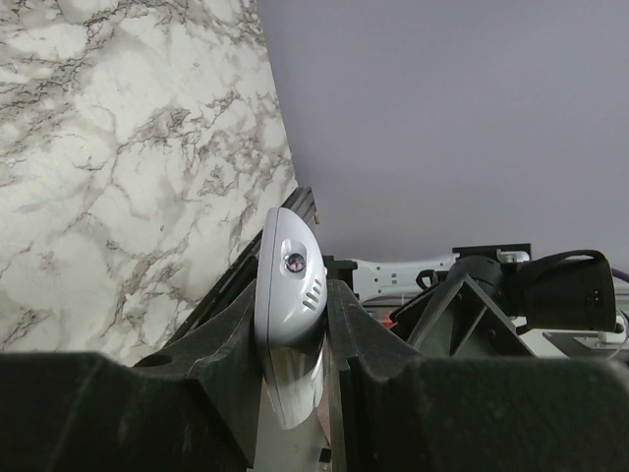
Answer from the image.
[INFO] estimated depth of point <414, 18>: 639 mm
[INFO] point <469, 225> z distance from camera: 794 mm
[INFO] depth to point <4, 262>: 260 mm
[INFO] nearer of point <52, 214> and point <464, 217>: point <52, 214>
